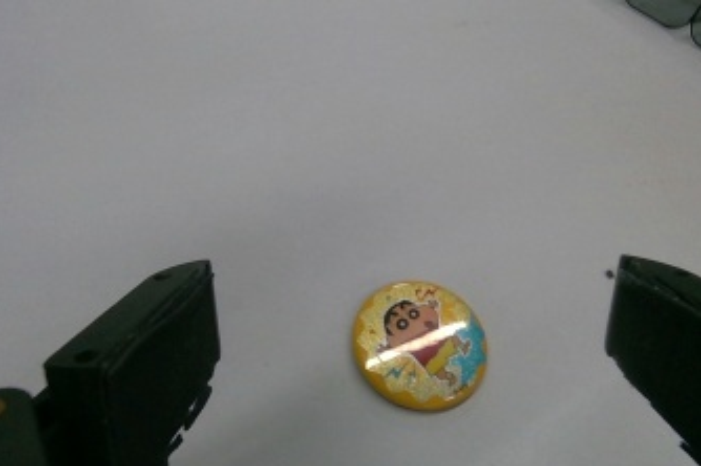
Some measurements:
Q: Planning a pinch grasp on the round yellow glitter badge: how wide is it?
A: 4.3 cm
